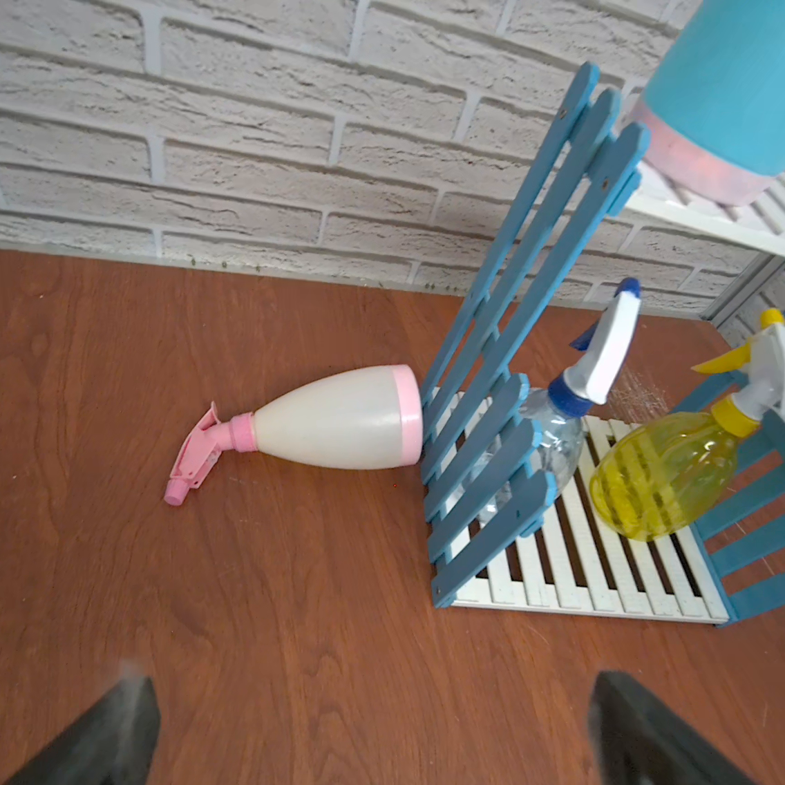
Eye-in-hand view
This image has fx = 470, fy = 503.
Input: If the image is given a quarter turn clockwise, would the cream-pink bottle near (344, 421) end up below or above the yellow bottle near (667, 470)?
Output: above
Input: Sweeping the yellow bottle near (667, 470) away from the cream-pink bottle near (344, 421) means moving it which way in the image, right or left?
Output: right
Input: Is the gripper's left side, from the camera's view, the side facing the light-blue bottle near (763, 67)?
Output: no
Input: Moving straight from the camera at a steady speed, which of the light-blue bottle near (763, 67) or the cream-pink bottle near (344, 421) would be reached sooner?
Output: the light-blue bottle
